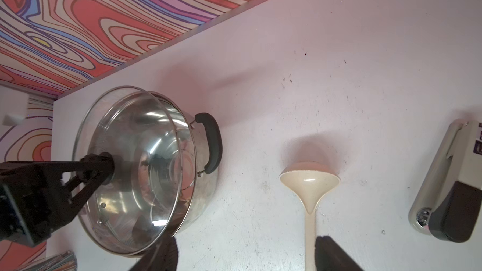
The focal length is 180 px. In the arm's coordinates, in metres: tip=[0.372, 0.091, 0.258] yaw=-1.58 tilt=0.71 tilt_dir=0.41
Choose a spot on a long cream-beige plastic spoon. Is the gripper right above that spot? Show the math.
Long cream-beige plastic spoon: at (309, 178)
Where the gripper would land: (295, 198)
Offset right in the image ≈ 0.026 m
Offset up in the image ≈ 0.032 m
Image right, in the arm's axes = (cos(yaw), sin(yaw)) = (cos(-1.58), sin(-1.58)) = (-0.009, -1.000)
Image up, in the arm's axes = (-sin(yaw), cos(yaw)) = (1.000, -0.009)
Move = offset right × image right + offset up × image up = 0.026 × (-0.009, -1.000) + 0.032 × (1.000, -0.009) = (0.032, -0.026) m
Goal = tip + move = (0.372, 0.091) + (0.032, -0.026) = (0.404, 0.065) m
Distance to move = √(0.032² + (-0.026)²) = 0.041 m
Lined up (within 0.02 m)? 0.041 ≥ 0.02, so no
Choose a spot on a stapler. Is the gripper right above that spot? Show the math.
Stapler: at (445, 209)
Where the gripper would land: (295, 198)
Offset right in the image ≈ 0.179 m
Offset up in the image ≈ 0.000 m
Image right, in the arm's axes = (cos(yaw), sin(yaw)) = (cos(-1.58), sin(-1.58)) = (-0.009, -1.000)
Image up, in the arm's axes = (-sin(yaw), cos(yaw)) = (1.000, -0.009)
Move = offset right × image right + offset up × image up = 0.179 × (-0.009, -1.000) + 0.000 × (1.000, -0.009) = (-0.002, -0.179) m
Goal = tip + move = (0.372, 0.091) + (-0.002, -0.179) = (0.370, -0.088) m
Distance to move = √((-0.002)² + (-0.179)²) = 0.179 m
Lined up (within 0.02 m)? 0.179 ≥ 0.02, so no
